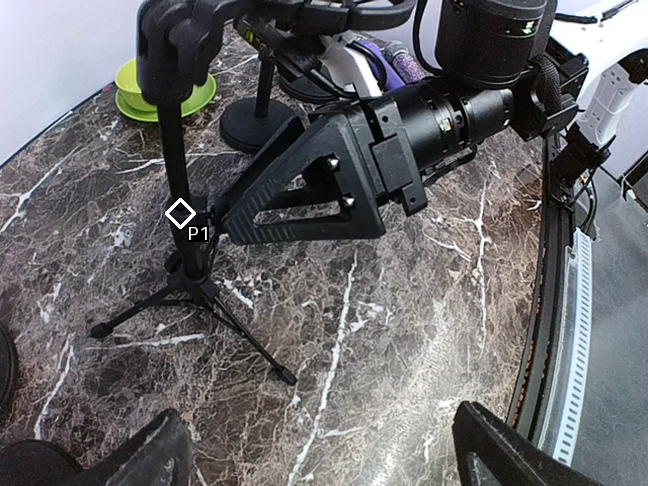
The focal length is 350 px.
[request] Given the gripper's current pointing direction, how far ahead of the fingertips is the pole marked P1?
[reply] About 4.5 inches
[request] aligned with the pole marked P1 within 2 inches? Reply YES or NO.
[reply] NO
